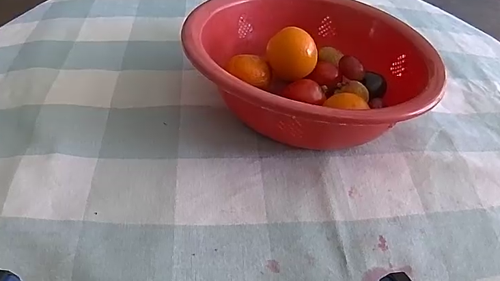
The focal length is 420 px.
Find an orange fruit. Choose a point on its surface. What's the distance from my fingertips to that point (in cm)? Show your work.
Where the fingertips would meet: pixel (196, 265), depth ≈ 13.1 cm
Orange fruit: pixel (292, 51), depth ≈ 29.5 cm
Ahead = object depth − fingertip depth = 29.5 − 13.1 = 16.4 cm
Right of the fingertips ≈ 6.9 cm
Down from the fingertips ≈ -11.0 cm
Distance = √(ahead² + right² + down²) = √(16.4² + 6.9² + (-11.0)²) = 20.9 cm
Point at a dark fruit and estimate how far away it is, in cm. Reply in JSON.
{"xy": [376, 85], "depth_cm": 31.0}
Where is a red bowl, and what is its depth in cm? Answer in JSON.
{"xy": [231, 24], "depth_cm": 34.2}
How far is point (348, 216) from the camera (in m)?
0.245
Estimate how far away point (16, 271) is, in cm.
21.3
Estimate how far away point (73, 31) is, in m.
0.409
